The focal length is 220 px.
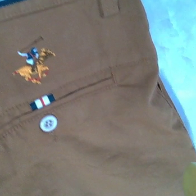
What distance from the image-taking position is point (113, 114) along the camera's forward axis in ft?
0.73

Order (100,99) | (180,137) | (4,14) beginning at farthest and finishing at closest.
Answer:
(180,137) → (100,99) → (4,14)

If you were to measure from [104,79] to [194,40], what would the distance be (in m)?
0.12

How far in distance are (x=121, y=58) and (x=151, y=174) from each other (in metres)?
0.13

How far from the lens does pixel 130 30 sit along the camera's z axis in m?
0.22

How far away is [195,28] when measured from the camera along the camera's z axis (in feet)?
0.83

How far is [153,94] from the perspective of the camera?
0.24 metres

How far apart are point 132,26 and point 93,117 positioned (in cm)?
9.6

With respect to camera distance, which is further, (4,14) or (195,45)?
(195,45)

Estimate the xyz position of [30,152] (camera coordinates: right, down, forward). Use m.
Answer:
(-0.063, 0.051, 0.202)

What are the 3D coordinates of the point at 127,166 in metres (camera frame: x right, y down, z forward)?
(0.030, 0.070, 0.236)

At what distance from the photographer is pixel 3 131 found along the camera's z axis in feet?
0.62

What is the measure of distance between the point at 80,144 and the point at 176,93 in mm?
118

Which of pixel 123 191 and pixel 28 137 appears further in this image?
pixel 123 191

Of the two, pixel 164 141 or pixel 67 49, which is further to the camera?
pixel 164 141

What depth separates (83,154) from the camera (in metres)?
0.22

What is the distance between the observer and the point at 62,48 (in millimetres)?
199

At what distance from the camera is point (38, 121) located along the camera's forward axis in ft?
0.66

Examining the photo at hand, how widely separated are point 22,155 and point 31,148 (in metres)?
0.01

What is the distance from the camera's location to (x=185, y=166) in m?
0.26

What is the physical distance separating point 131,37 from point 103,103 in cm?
7.0

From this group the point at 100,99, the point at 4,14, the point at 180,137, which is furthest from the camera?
the point at 180,137

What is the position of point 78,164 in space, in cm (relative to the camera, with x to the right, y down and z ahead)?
(-1.9, 6.5, 21.9)
